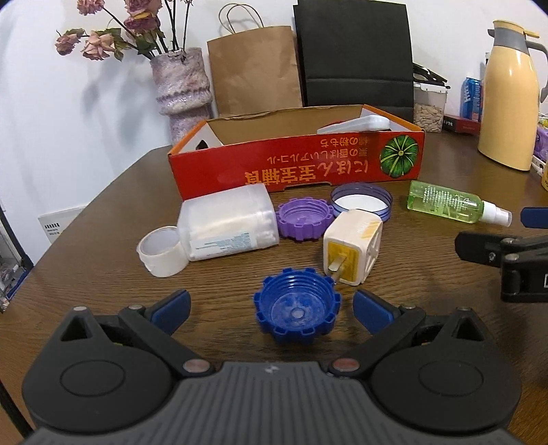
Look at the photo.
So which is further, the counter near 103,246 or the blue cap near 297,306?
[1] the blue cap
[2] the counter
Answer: [2] the counter
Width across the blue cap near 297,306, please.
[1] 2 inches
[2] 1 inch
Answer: [1] 2 inches
